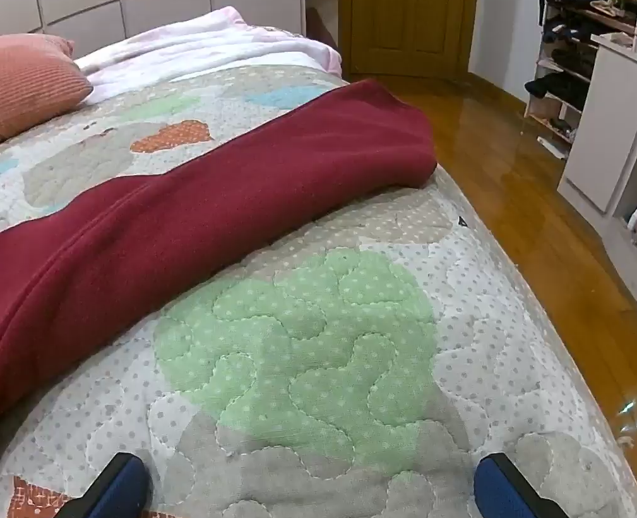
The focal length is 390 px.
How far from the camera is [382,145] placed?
0.763 ft

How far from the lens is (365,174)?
19.4cm

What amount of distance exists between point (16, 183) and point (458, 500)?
1.173 ft

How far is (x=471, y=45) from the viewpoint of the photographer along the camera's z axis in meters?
2.50

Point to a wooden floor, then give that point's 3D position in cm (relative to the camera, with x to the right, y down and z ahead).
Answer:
[586, 229], at (97.9, -16.7, 119.9)

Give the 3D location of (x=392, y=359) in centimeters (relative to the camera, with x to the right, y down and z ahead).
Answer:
(2.3, 3.1, 11.8)

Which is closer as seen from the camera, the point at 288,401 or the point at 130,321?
the point at 288,401

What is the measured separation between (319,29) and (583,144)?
5.755ft

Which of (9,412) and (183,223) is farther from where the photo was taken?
(183,223)

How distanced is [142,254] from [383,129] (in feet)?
0.63

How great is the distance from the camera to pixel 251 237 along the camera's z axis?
0.515 feet

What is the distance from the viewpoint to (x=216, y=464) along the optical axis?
9.0 centimetres

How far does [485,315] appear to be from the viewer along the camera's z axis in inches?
5.34

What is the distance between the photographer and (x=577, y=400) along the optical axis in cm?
11.0

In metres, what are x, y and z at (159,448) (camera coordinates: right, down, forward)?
(-0.045, 0.051, 0.093)

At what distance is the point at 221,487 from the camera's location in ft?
0.28

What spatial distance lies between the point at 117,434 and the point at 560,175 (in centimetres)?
189.3

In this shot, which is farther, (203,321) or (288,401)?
(203,321)
